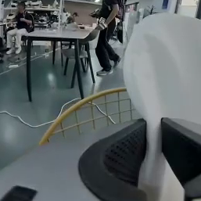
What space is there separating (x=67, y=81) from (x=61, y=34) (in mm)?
748

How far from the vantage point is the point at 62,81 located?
1.82 metres

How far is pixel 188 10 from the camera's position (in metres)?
1.95

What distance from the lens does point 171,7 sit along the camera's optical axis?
226.4 centimetres

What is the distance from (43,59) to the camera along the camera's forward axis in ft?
8.36

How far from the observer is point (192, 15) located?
1862 millimetres

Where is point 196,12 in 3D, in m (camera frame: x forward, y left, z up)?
(1.692, -2.258, 2.148)

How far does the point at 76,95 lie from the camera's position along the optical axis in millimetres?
1540

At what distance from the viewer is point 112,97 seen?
1539 mm

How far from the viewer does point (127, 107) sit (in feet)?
4.47

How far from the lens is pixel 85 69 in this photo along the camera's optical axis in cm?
225.2

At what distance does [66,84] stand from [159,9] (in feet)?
11.71

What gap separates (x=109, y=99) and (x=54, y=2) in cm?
335.6

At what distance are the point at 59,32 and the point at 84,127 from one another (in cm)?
109.3

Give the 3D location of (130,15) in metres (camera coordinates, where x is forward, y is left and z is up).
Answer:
(3.877, -0.983, 3.401)

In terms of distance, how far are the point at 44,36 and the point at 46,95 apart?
2.266ft

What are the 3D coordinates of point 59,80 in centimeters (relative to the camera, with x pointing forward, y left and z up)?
(184.6, 60.6, 27.4)
